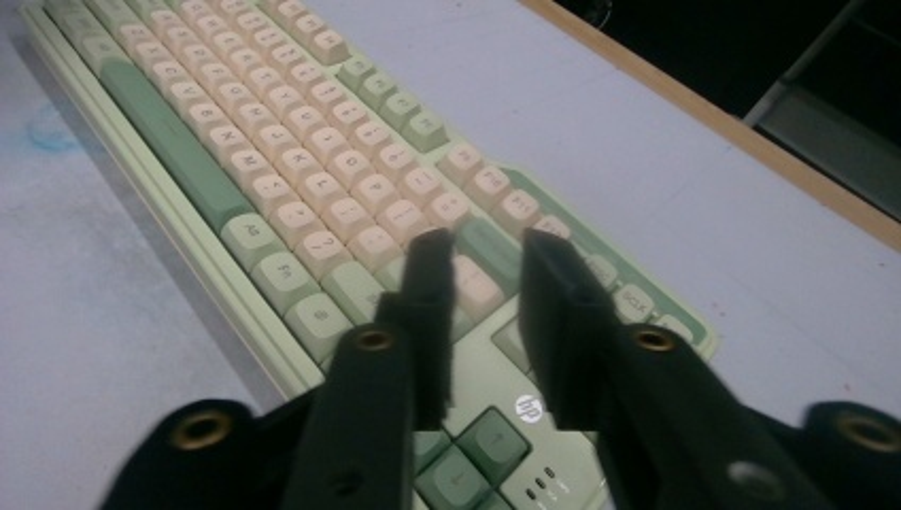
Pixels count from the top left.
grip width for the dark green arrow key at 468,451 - 2 cm
